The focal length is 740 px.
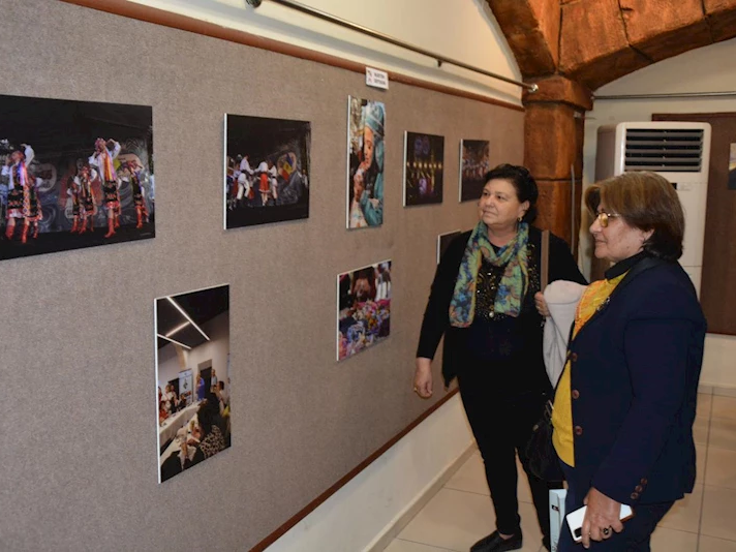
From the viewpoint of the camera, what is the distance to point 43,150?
51.3 inches

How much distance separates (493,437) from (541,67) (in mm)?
2412

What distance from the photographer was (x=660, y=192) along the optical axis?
168 centimetres

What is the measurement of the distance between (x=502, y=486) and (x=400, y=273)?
89cm

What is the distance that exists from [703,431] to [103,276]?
3.88m

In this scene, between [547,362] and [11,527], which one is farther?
[547,362]

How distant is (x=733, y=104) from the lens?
479 cm

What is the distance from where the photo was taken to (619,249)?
172cm

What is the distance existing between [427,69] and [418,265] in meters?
0.80

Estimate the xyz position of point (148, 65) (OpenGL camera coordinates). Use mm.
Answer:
(-459, 439, -1532)

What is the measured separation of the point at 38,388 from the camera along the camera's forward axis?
1.36 metres

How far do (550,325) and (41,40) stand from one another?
1589mm

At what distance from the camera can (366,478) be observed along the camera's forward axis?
278 cm

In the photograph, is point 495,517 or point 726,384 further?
point 726,384

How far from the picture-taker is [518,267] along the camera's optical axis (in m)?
2.42

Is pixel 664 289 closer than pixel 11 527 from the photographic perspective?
No

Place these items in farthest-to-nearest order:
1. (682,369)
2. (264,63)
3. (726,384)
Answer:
(726,384)
(264,63)
(682,369)

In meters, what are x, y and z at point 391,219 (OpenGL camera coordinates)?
(0.09, 0.21, -2.77)

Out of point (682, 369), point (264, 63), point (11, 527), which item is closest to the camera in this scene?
point (11, 527)

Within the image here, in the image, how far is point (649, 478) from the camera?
1.62 meters

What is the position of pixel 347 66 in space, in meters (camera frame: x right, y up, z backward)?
(-0.06, 0.66, -2.31)

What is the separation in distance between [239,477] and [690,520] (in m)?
2.20

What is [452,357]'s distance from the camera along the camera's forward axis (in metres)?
2.61
